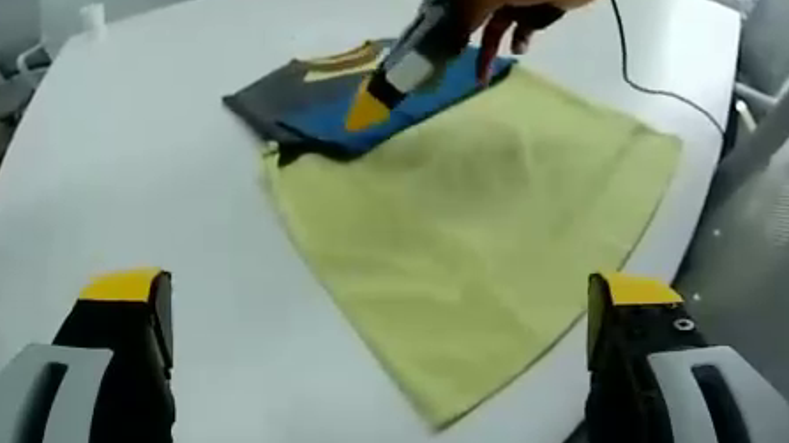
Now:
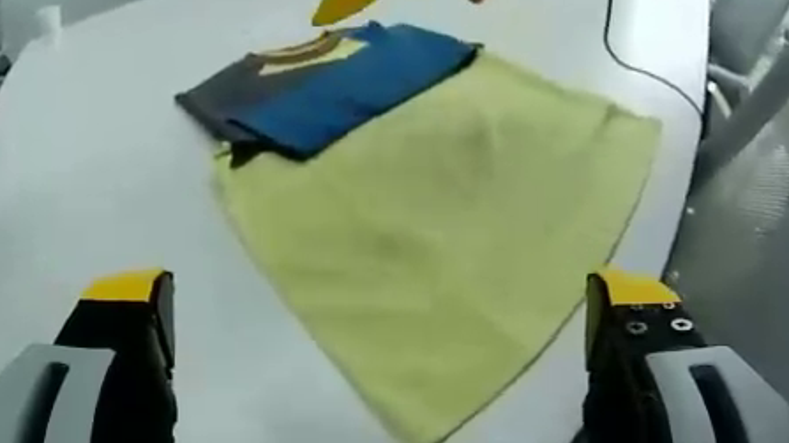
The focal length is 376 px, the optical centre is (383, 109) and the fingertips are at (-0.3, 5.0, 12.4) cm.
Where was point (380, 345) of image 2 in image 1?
[410, 329]
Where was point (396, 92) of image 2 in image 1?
[434, 102]
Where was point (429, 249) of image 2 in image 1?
[459, 247]
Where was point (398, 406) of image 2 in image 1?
[422, 384]
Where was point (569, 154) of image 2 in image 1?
[593, 167]
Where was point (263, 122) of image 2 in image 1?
[309, 125]
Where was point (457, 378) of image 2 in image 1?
[478, 361]
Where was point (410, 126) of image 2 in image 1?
[446, 133]
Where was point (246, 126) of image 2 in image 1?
[292, 128]
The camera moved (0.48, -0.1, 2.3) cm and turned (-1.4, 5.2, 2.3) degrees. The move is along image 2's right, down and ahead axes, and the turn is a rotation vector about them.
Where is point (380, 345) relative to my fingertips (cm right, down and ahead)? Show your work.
In image 1: (410, 329)
Lens distortion: too large to triangulate
Depth ~ 15.9 cm
Right of the camera ~ -0.1 cm
Down from the camera ~ 11.6 cm
From the fingertips = (right, down, depth) - fingertips = (-0.1, 11.6, 15.9) - (-0.3, 5.0, 12.4) = (0.2, 6.6, 3.5) cm
Between the fingers? no
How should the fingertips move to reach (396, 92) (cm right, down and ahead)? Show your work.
In image 1: (434, 102)
Lens distortion: small
Corrected for the turn = (434, 102) rotated by (1.4, -5.2, -2.3) degrees = (399, 92)
Disparity in x = 399 - 396 = 3 px, too small to triangulate
Depth ~ 36.9 cm
Right of the camera = (x - centre x) * depth / focal length = (396 - 383) * 36.9 / 376 = 1.3 cm
Down from the camera = (y - centre y) * depth / focal length = (92 - 109) * 36.9 / 376 = -1.7 cm
From the fingertips = (right, down, depth) - fingertips = (1.3, -1.7, 36.9) - (-0.3, 5.0, 12.4) = (1.6, -6.7, 24.5) cm
Between the fingers? no
